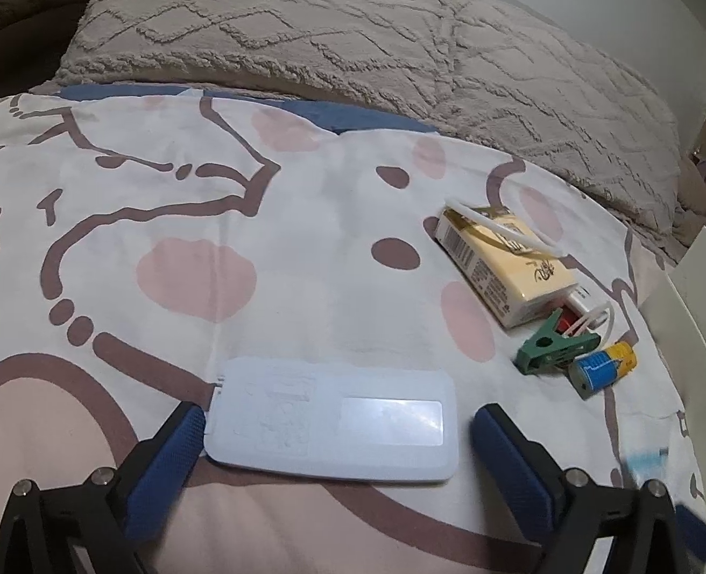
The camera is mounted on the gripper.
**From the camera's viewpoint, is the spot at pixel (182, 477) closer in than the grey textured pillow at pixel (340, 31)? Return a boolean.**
true

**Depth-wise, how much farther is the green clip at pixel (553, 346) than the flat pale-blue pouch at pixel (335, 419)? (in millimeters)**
33

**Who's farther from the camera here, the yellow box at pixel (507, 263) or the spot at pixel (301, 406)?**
yellow box at pixel (507, 263)

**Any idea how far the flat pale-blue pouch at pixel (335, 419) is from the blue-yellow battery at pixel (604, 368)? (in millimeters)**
150

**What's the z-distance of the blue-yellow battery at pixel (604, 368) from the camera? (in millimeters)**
139

